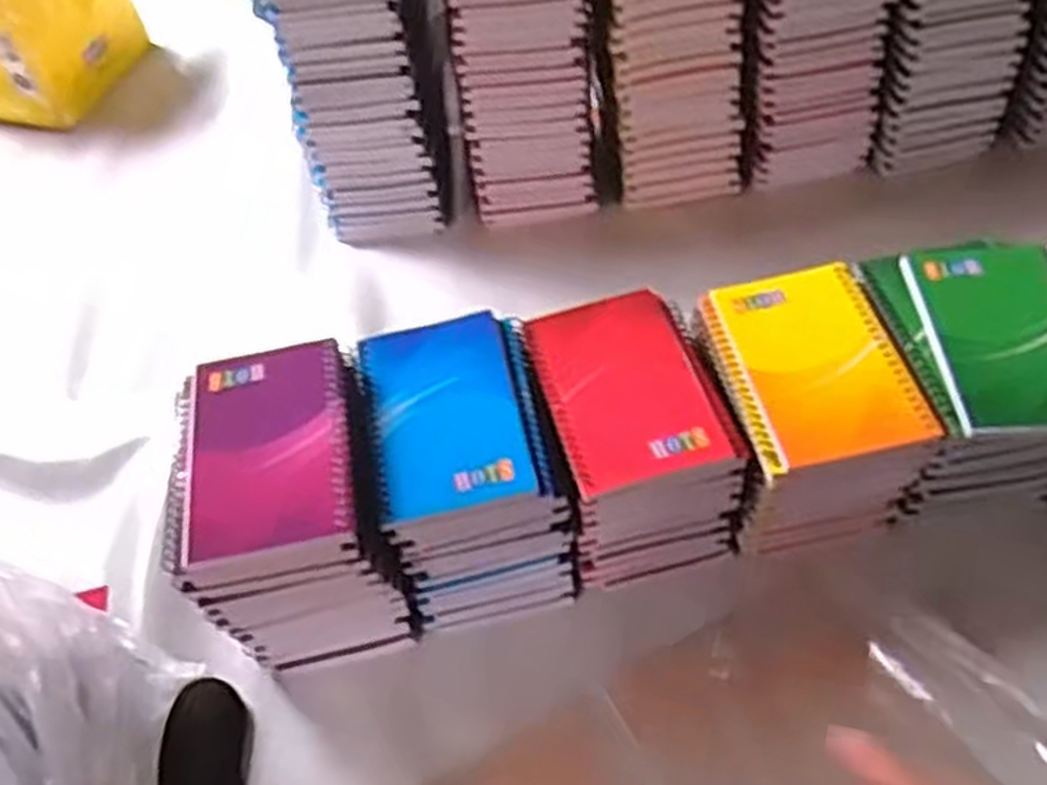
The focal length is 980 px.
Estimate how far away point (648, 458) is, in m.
0.54
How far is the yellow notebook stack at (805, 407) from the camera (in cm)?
57.7
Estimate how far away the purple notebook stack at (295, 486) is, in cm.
55.6
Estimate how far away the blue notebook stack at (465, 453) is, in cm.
57.2
